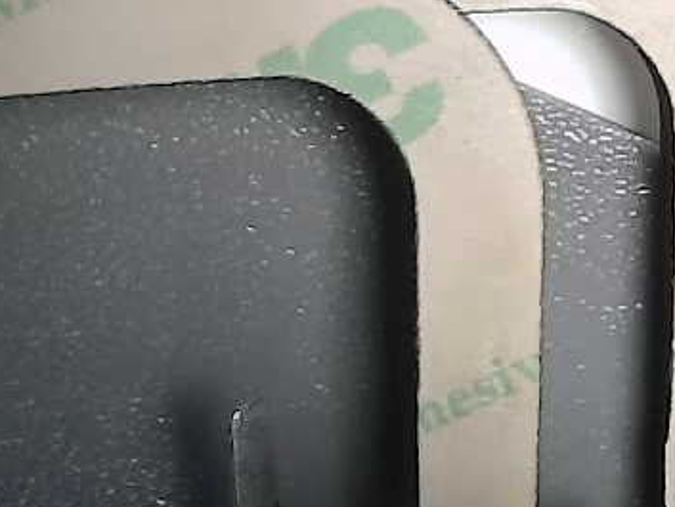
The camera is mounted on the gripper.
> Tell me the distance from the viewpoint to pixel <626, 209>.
Approx. 11.9 centimetres
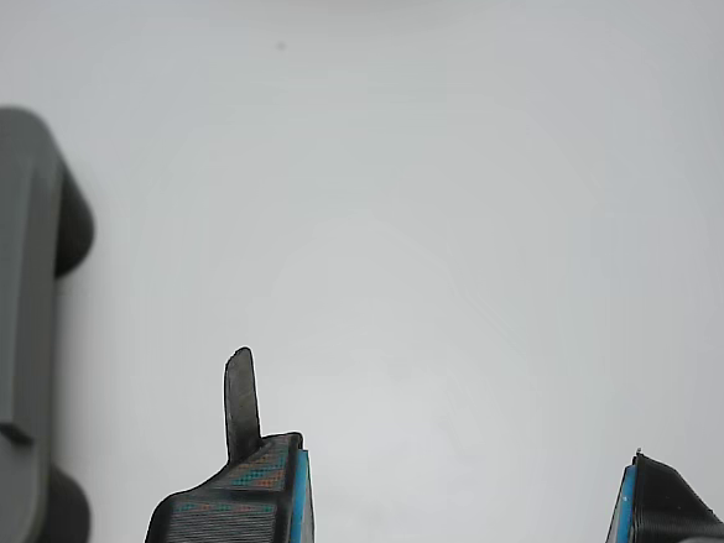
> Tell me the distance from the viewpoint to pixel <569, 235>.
Approx. 32.0 centimetres
